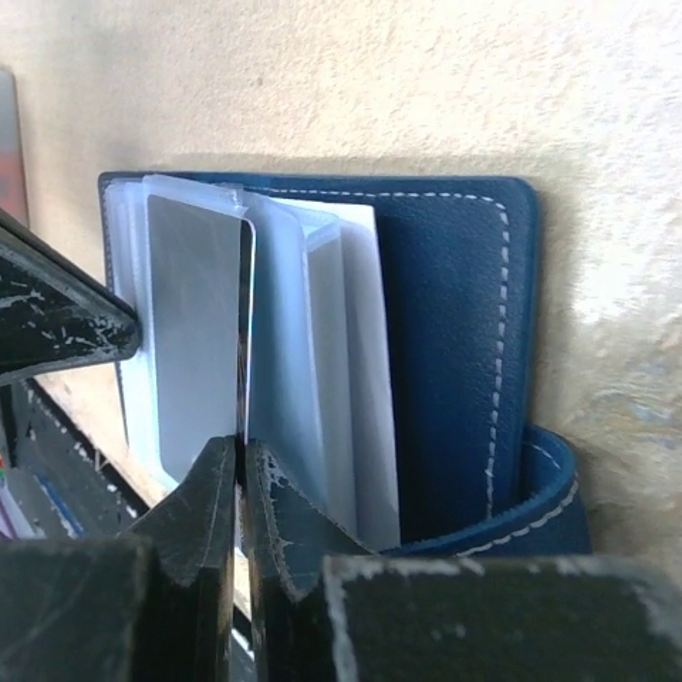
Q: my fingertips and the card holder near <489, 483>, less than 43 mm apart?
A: no
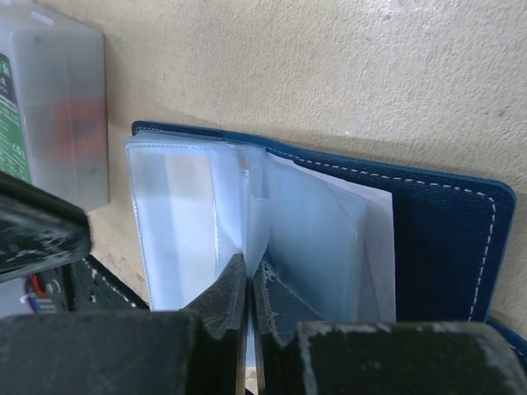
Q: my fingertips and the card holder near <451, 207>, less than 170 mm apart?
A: yes
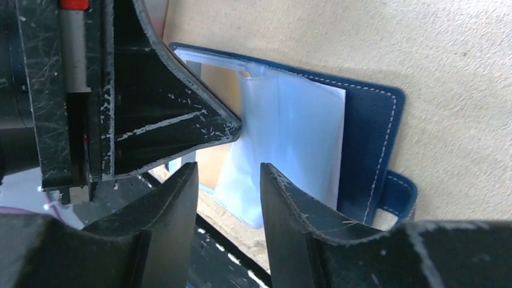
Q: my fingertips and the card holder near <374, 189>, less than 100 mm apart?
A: yes
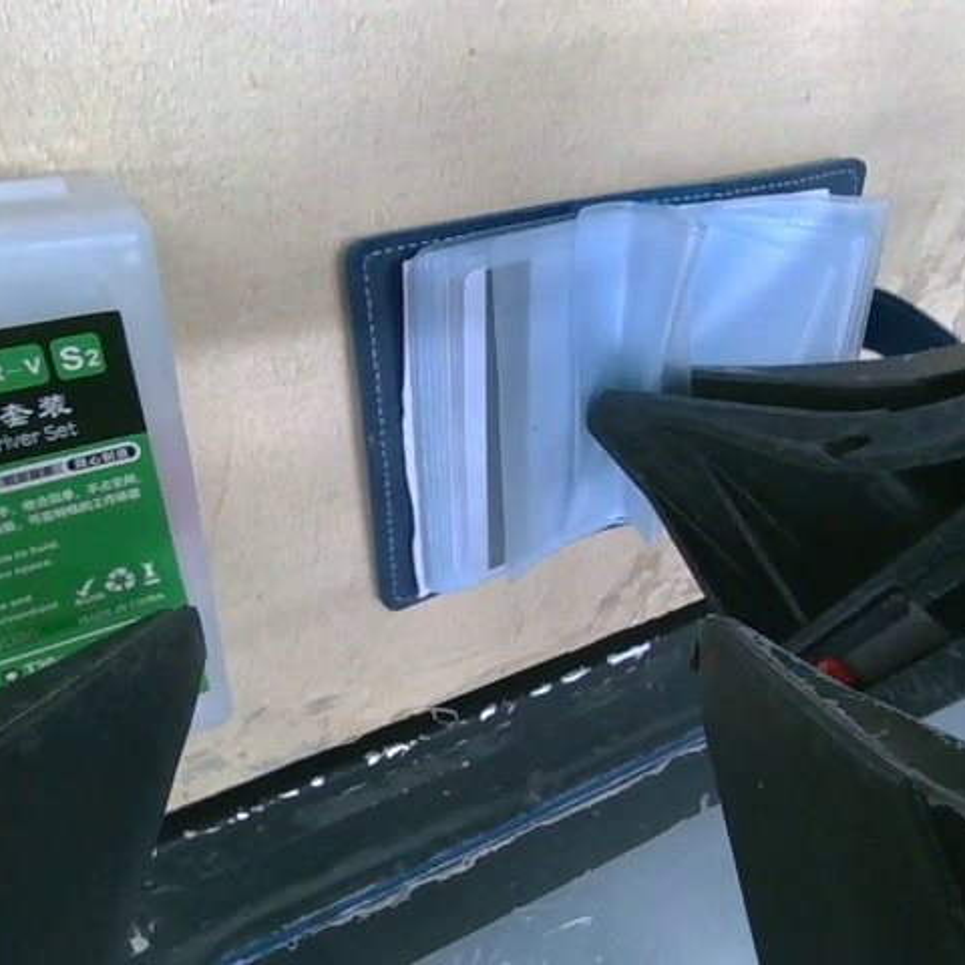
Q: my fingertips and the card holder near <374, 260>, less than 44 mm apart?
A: no
